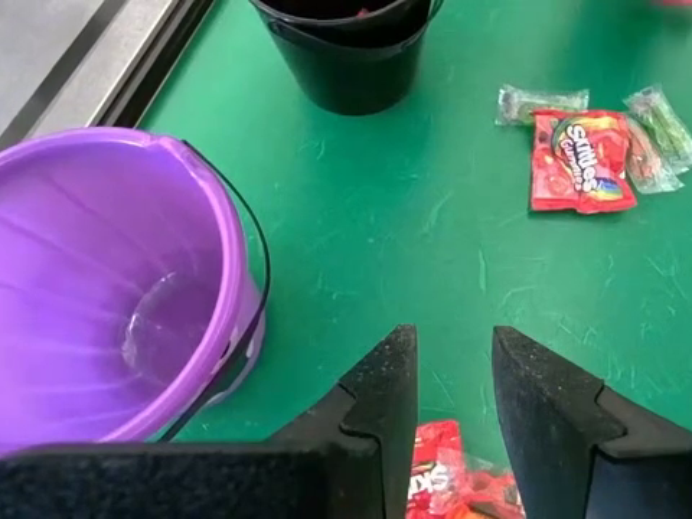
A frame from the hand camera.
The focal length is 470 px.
<question>How far apart are the fingertips and the purple cup at (85, 290)? Tell me briefly.</question>
<answer>About 30.2 cm.</answer>
